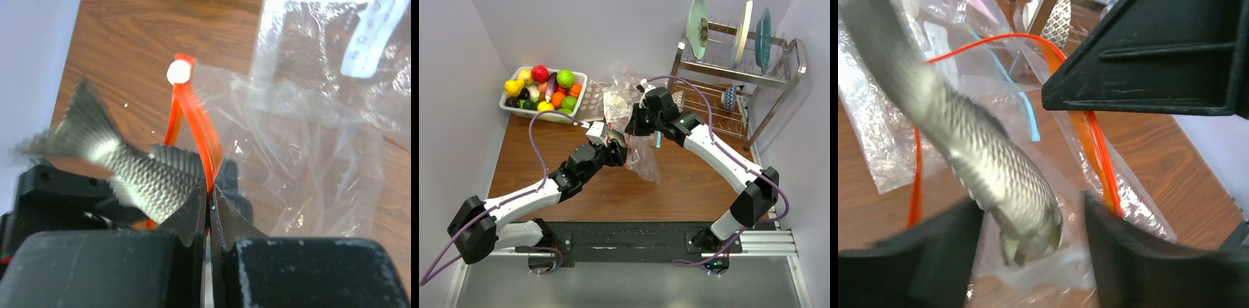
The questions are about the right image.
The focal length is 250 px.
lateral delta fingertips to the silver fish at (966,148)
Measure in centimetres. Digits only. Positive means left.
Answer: 2.4
